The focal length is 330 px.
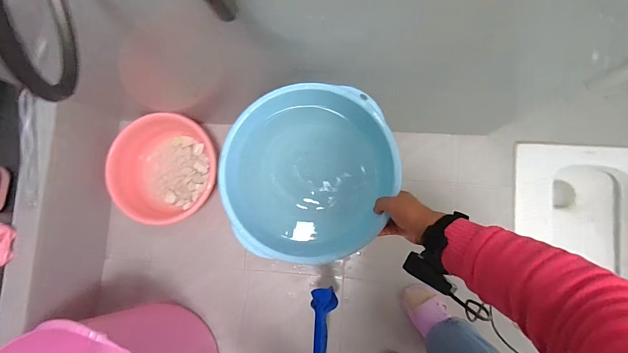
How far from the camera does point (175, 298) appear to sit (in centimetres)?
100.7

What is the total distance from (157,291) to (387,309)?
2.619 ft

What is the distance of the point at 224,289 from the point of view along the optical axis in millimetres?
1008

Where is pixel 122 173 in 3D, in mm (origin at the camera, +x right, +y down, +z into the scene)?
(-569, -9, 974)

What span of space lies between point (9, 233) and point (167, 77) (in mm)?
583

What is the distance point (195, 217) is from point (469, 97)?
89.1 centimetres

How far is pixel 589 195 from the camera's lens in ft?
3.414

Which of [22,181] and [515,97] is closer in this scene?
[22,181]

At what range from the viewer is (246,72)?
3.583ft

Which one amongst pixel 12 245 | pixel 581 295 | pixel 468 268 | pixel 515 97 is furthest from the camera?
pixel 515 97

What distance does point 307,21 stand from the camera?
3.022ft

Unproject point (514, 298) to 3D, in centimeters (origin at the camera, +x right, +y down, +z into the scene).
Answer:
(19.4, 11.7, 31.7)

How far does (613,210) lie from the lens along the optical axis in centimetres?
97.5

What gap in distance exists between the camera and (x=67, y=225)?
0.901 meters

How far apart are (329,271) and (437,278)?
1.854ft

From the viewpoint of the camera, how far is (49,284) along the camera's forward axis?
2.844ft

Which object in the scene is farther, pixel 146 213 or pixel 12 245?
pixel 146 213

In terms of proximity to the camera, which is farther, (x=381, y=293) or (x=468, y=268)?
(x=381, y=293)

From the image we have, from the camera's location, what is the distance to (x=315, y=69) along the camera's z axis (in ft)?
3.267

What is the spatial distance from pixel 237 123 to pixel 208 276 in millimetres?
621

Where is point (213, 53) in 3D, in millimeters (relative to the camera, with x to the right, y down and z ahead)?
(-323, -393, 1051)

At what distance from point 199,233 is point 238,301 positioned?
0.239 metres

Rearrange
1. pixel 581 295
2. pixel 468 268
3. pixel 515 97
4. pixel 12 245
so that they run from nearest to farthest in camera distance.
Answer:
pixel 581 295
pixel 468 268
pixel 12 245
pixel 515 97
